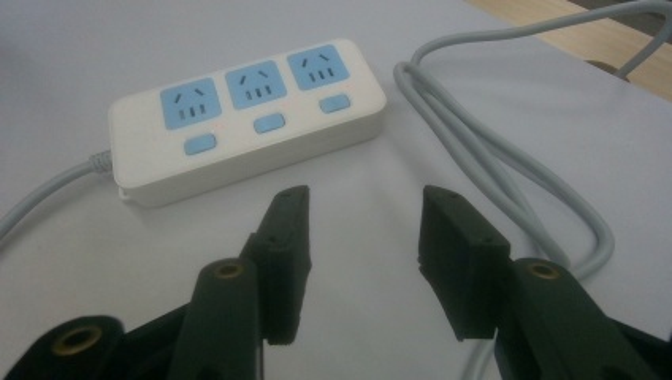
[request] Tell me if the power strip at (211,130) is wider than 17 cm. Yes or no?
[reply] no
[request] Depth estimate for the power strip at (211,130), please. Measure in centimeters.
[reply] 20.4
